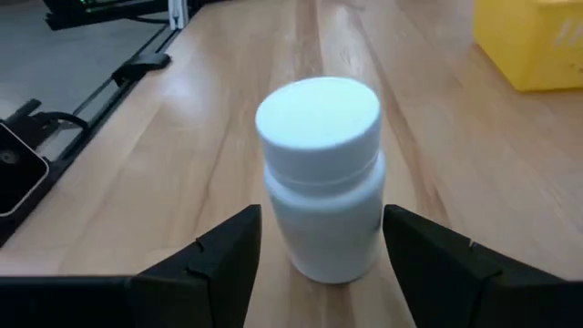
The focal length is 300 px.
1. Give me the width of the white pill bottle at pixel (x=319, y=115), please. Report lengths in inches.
1.5 in
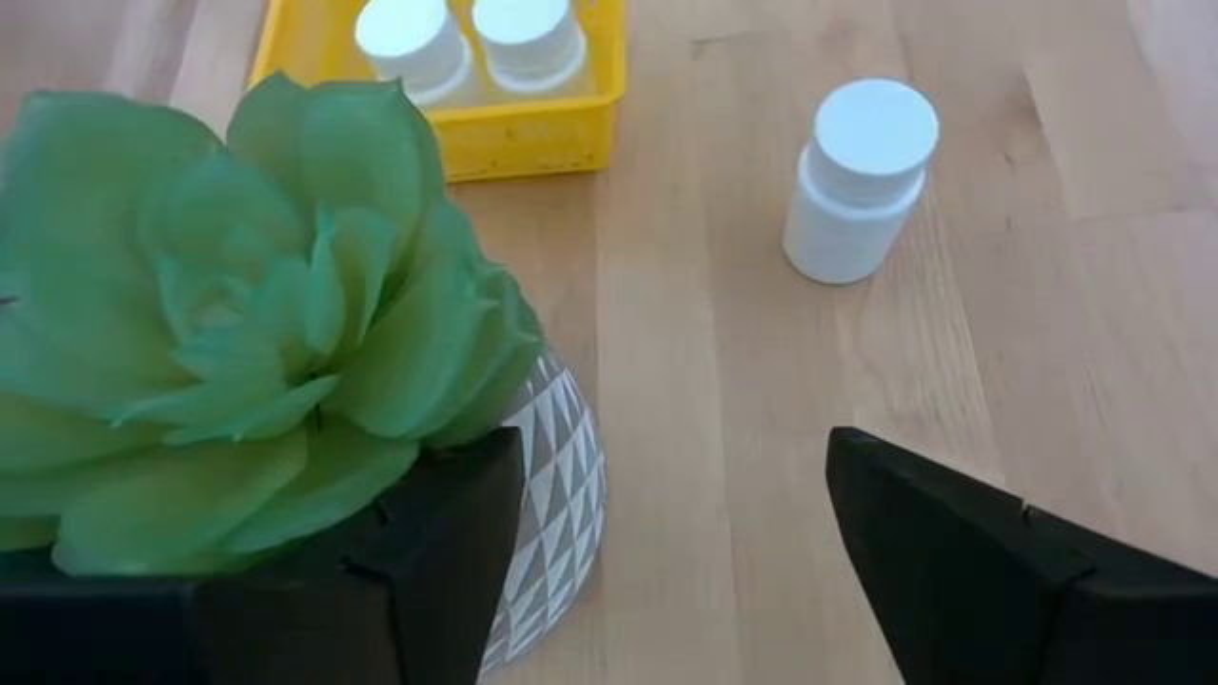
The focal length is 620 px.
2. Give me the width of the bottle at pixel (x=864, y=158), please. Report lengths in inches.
1.5 in
